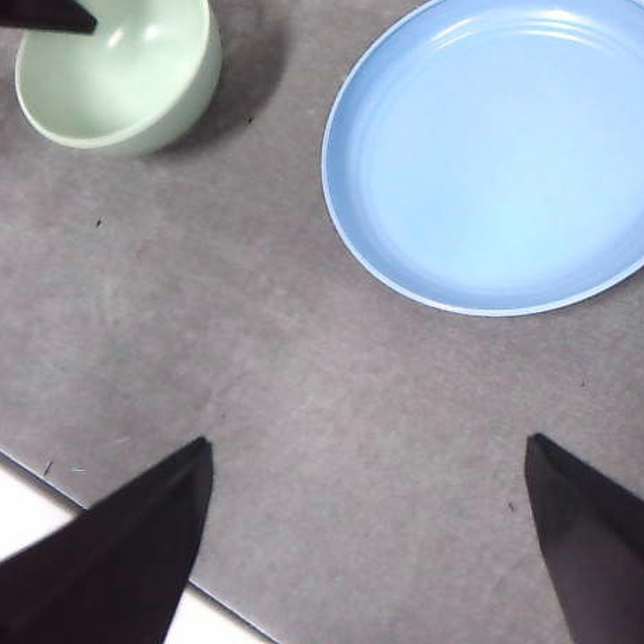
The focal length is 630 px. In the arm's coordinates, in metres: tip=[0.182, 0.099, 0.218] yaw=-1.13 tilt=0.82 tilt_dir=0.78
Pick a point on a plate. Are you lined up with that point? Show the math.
Plate: at (522, 137)
Where the gripper would land, going straight down: (505, 524)
Offset right in the image ≈ 0.026 m
Offset up in the image ≈ 0.205 m
Image right, in the arm's axes = (cos(yaw), sin(yaw)) = (cos(-1.13), sin(-1.13)) = (0.427, -0.904)
Image up, in the arm's axes = (-sin(yaw), cos(yaw)) = (0.904, 0.427)
Move = offset right × image right + offset up × image up = 0.026 × (0.427, -0.904) + 0.205 × (0.904, 0.427) = (0.196, 0.064) m
New position = tip + move = (0.182, 0.099) + (0.196, 0.064) = (0.378, 0.163) m
Distance to move = √(0.196² + 0.064²) = 0.206 m
Lined up (within 0.02 m)? 0.206 ≥ 0.02, so no
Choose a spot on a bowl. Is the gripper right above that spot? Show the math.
Bowl: at (118, 61)
Where the gripper would land, going straight down: (505, 524)
Offset right in the image ≈ -0.238 m
Offset up in the image ≈ 0.305 m
Image right, in the arm's axes = (cos(yaw), sin(yaw)) = (cos(-1.13), sin(-1.13)) = (0.427, -0.904)
Image up, in the arm's axes = (-sin(yaw), cos(yaw)) = (0.904, 0.427)
Move = offset right × image right + offset up × image up = -0.238 × (0.427, -0.904) + 0.305 × (0.904, 0.427) = (0.174, 0.345) m
New position = tip + move = (0.182, 0.099) + (0.174, 0.345) = (0.356, 0.444) m
Distance to move = √(0.174² + 0.345²) = 0.386 m
Lined up (within 0.02 m)? 0.386 ≥ 0.02, so no
